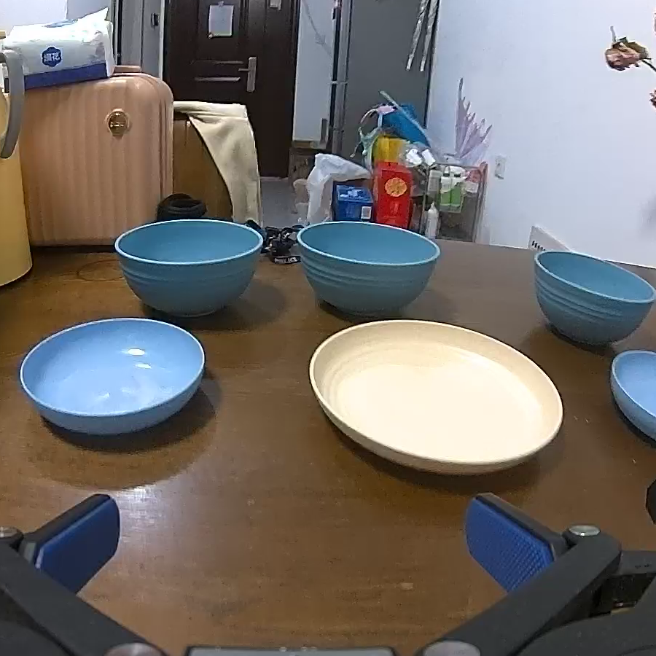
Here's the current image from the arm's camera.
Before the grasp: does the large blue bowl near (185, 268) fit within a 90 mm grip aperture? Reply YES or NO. NO
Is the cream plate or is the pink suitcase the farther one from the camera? pink suitcase
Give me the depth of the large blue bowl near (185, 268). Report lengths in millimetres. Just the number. 490
